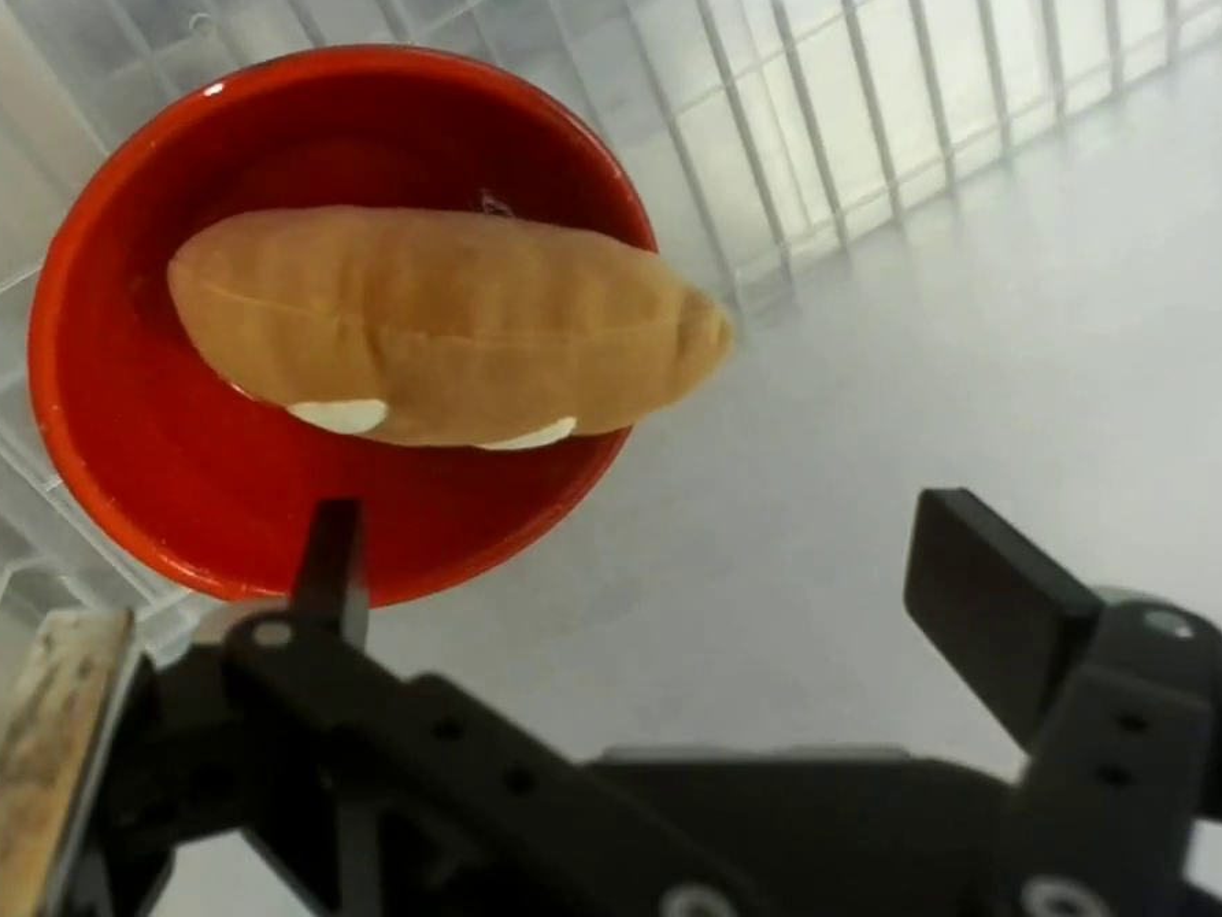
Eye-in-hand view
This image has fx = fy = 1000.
<question>Measured from the camera's view, what's the offset of the red bowl at (392, 126) from the bread at (447, 329) in left/right, up/down and forward/back? (Unit: meters) Use signs: + is right and up and forward.</question>
<answer>(-0.014, 0.054, 0.028)</answer>
<question>Is the bread narrow enough for the jaws at an opening of 0.08 m?</question>
<answer>Yes.</answer>
